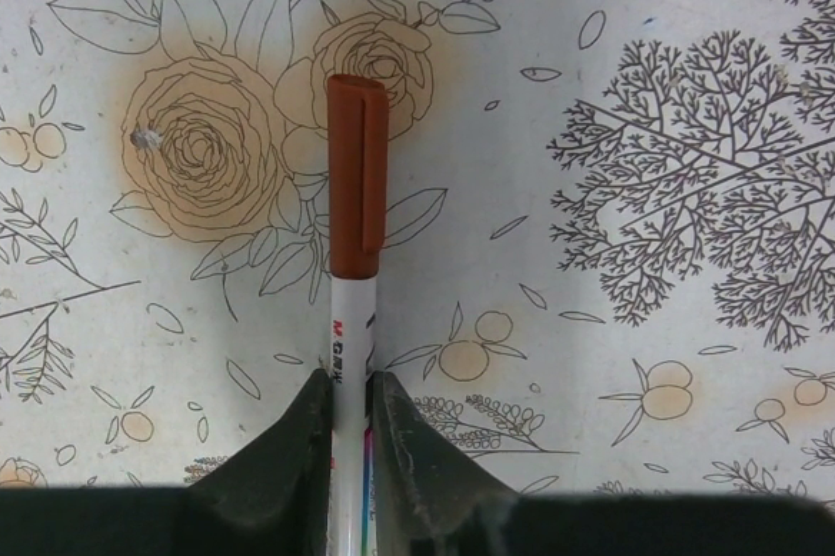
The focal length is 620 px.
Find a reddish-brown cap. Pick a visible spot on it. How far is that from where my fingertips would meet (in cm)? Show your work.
Where the fingertips would meet: at (355, 386), depth ≈ 14.9 cm
Reddish-brown cap: at (355, 95), depth ≈ 11.8 cm
Forward = object depth - fingertip depth = 11.8 - 14.9 = -3.1 cm
Right of the fingertips ≈ 0.0 cm
Down from the fingertips ≈ -5.9 cm
Total distance = √(forward² + right² + down²) = √((-3.1)² + 0.0² + (-5.9)²) = 6.7 cm
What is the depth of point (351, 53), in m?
0.129
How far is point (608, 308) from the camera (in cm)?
13.8
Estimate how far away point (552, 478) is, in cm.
15.4
